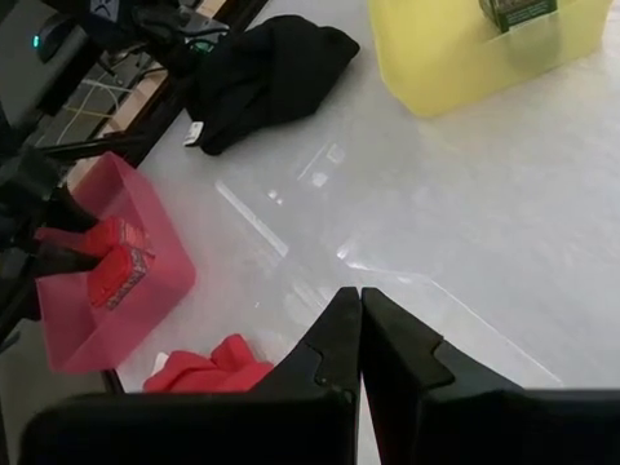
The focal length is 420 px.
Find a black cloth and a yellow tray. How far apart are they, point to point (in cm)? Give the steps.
Black cloth: pixel (270, 71), depth ≈ 47.8 cm
Yellow tray: pixel (451, 62), depth ≈ 34.6 cm
Gap in the image plane ≈ 17.2 cm
Depth gap = 47.8 − 34.6 = 13.2 cm
Distance = √(gap in the image plane² + depth gap²) = √(17.2² + 13.2²) = 21.7 cm
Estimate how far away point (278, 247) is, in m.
0.452
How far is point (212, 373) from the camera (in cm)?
40.3
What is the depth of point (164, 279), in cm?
47.2
